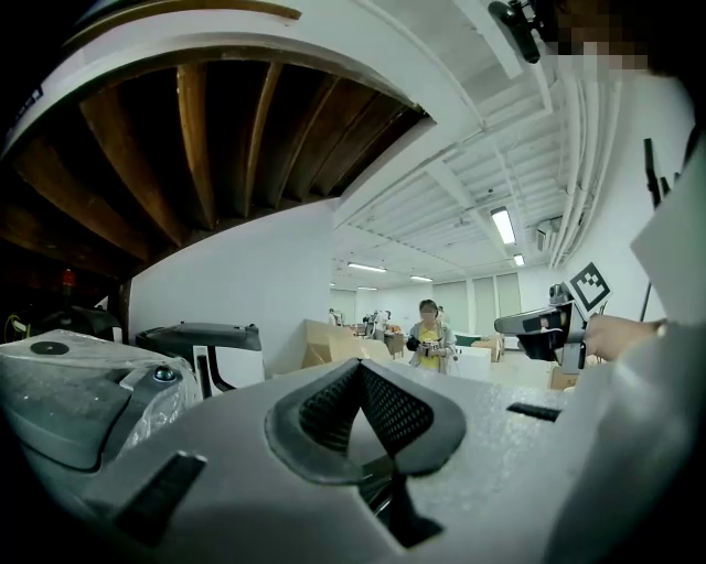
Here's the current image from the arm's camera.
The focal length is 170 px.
(1) From the camera's viewpoint, is the point at (328,353) closer in than the point at (410,308)? (Y/N)
Solution: Y
(2) How far from the point at (464,364) is the point at (410,308)?
Solution: 3.24 m
(3) Tell me the distance between the camera and the point at (290,194).
Solution: 1.35 m
(4) As seen in the photo, which lies farther from the camera: the point at (375,174) or the point at (464,364)?
Solution: The point at (464,364)
(5) What's the depth to the point at (301,134)?
Solution: 0.66 m
(6) depth of the point at (246,327)
Solution: 0.94 m
(7) The point at (328,353) from the point at (290,194), distance?
Solution: 1.36 m
(8) What's the straight distance from the point at (246,327) over to the point at (375,174)?
Solution: 1.53 m
